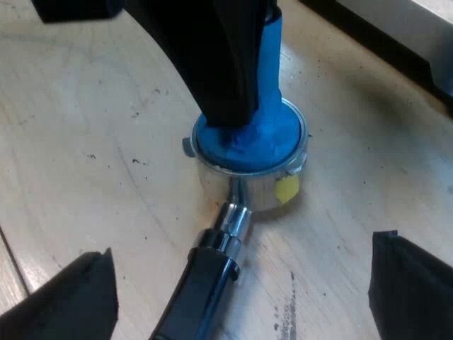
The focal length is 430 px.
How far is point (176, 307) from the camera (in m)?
0.185
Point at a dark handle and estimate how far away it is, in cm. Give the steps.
Location: (195, 307)
Endpoints: (175, 291), (222, 313)
Size in pixels = sqrt((222 - 175)**2 + (313 - 291)**2) = 52 px
True size ~ 2.4 cm
Distance from the camera = focal length * true size / size in pixels = 430 * 2.4 / 52 = 19.8 cm
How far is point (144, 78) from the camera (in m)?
0.298
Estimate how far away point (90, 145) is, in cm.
26.9
